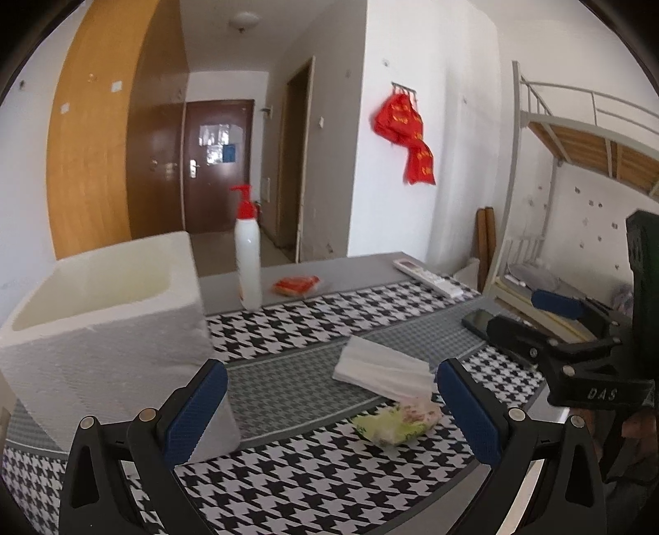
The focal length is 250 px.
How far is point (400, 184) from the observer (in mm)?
1499

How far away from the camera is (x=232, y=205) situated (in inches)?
136.43

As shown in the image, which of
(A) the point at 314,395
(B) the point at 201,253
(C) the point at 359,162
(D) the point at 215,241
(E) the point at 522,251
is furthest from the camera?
(D) the point at 215,241

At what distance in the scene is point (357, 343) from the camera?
0.340 metres

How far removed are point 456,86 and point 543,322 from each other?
5.843 ft

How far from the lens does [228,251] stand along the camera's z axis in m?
2.794

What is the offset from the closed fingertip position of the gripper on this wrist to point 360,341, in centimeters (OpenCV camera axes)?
(4.1, 4.1, 21.1)

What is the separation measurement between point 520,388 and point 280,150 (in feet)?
9.291

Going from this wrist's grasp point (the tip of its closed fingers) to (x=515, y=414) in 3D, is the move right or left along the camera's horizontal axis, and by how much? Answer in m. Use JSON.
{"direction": "right", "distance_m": 0.062}

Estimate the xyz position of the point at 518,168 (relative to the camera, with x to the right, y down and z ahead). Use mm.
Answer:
(1035, -653, 1006)

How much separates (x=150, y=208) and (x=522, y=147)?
312.0cm

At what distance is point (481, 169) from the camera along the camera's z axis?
179.2cm

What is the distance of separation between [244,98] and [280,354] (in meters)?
3.938

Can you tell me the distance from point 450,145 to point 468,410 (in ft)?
6.618

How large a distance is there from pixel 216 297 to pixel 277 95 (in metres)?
3.131

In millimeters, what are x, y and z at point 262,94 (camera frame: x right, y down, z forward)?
(-1012, -2851, 2859)

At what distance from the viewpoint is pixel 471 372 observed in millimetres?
297

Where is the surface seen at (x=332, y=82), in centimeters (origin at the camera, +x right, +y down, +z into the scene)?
(0.9, -142.8, 135.3)

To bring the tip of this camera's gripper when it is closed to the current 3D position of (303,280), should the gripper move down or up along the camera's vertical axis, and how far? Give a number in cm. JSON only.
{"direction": "up", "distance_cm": 4.5}

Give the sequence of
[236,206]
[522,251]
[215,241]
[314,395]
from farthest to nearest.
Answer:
[236,206], [215,241], [522,251], [314,395]

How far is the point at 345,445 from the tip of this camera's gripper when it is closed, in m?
0.139

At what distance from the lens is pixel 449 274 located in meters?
2.159

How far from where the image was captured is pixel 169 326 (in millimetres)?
114

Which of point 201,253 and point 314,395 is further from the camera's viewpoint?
point 201,253

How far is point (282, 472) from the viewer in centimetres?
17.4

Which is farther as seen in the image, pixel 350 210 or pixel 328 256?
pixel 328 256

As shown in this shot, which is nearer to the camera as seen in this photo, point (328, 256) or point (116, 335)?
point (116, 335)
